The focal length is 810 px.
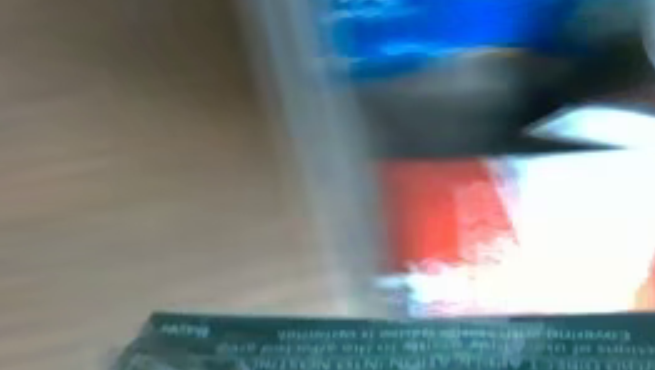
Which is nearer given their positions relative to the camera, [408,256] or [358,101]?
[408,256]

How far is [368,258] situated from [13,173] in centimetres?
11.2

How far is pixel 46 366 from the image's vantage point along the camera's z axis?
25.8cm

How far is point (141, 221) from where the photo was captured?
0.263 m

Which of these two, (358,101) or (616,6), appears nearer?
(616,6)

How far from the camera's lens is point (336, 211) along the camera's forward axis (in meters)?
0.267

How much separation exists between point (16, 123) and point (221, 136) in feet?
0.199

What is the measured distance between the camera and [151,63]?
0.876 ft

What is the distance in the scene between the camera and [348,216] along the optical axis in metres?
0.268

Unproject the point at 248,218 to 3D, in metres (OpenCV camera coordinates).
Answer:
(-0.024, 0.011, 0.265)

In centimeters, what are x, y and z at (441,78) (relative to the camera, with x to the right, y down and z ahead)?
(3.8, -3.4, 26.9)

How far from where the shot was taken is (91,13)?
0.267 m

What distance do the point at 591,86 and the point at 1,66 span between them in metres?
0.184

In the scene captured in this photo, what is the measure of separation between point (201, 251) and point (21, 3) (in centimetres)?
9.2

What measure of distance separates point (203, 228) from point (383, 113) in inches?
2.70

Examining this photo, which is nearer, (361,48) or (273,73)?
(361,48)

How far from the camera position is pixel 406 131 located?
26.9cm

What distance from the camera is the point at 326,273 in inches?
10.46

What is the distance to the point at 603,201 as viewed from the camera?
0.769 ft

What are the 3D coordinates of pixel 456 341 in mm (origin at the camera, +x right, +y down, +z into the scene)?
(11, 13, 69)

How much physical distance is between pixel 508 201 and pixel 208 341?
0.574 feet
